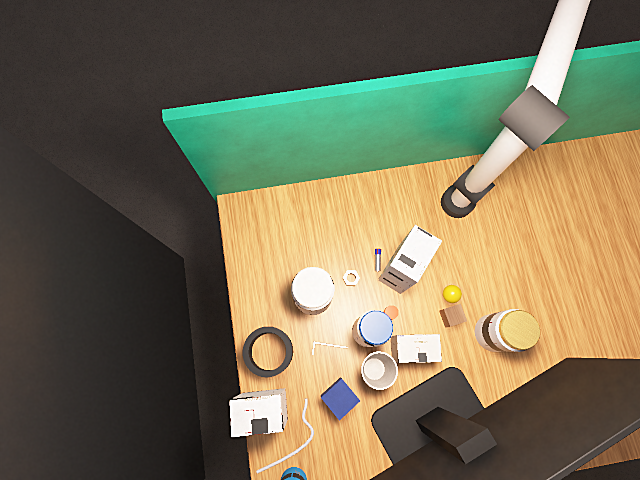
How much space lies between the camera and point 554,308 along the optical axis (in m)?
0.97

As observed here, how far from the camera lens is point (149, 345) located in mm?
1132

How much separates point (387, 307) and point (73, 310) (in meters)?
0.61

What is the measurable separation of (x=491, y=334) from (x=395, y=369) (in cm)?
19.9

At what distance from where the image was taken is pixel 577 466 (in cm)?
49.4

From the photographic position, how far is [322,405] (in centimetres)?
92.0

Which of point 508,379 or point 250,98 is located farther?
point 508,379

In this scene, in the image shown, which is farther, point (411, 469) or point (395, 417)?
point (395, 417)

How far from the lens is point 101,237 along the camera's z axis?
955 millimetres

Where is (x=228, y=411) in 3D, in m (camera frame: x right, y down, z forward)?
(-0.305, 0.573, 1.483)

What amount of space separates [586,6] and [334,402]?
789 millimetres

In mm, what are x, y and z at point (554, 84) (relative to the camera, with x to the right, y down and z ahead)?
(303, -201, 573)

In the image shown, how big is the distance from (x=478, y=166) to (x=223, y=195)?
1.842 feet

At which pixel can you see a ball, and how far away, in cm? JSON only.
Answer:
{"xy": [452, 293], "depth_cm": 94.1}

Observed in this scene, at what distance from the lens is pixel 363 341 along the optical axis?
2.727 feet

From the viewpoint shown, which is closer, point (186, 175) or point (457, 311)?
point (457, 311)

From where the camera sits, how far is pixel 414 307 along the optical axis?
38.28 inches

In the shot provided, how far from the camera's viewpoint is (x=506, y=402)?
2.626 feet
